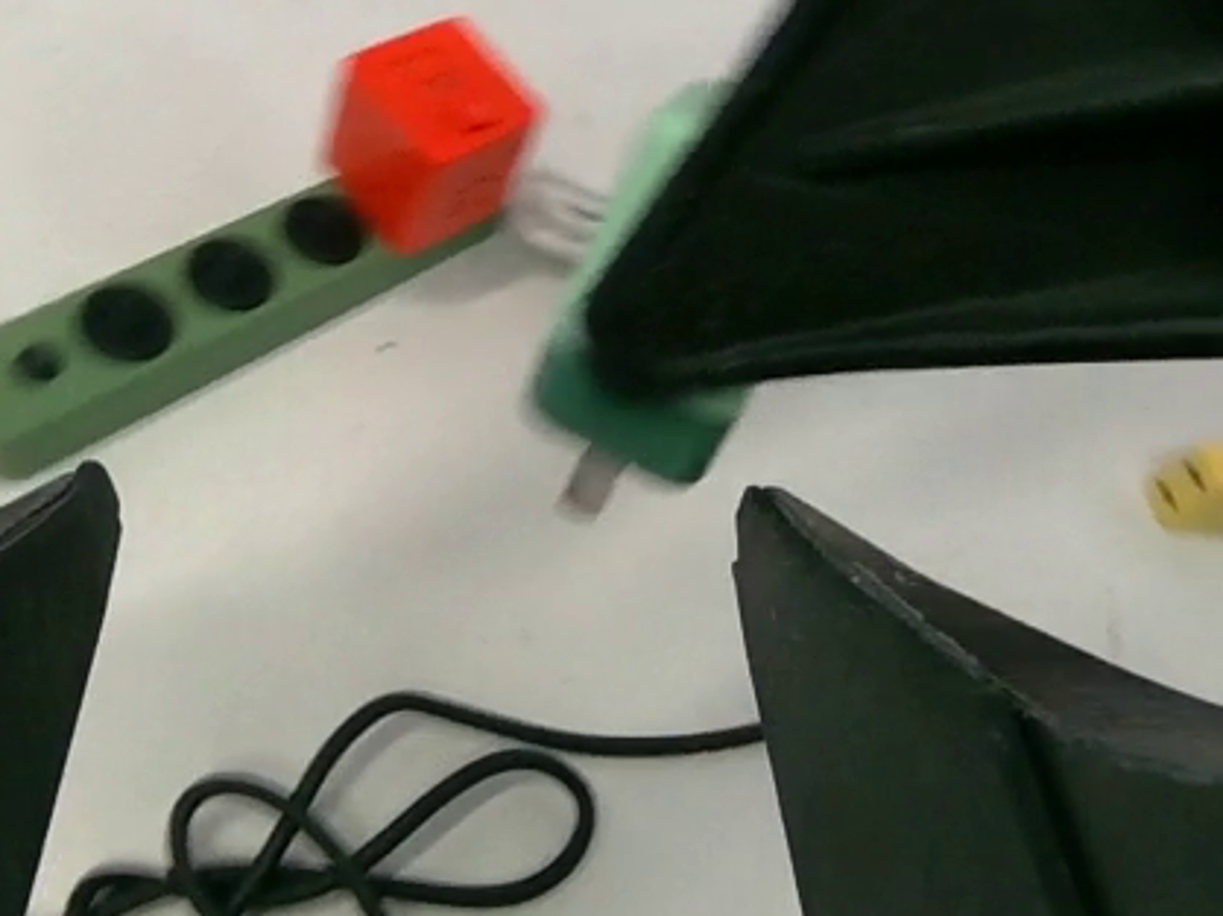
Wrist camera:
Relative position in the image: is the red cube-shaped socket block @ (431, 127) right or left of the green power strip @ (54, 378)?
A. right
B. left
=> A.
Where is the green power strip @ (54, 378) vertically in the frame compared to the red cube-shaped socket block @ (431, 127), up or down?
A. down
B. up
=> A.
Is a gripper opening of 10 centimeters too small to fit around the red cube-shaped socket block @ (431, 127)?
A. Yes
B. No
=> B.
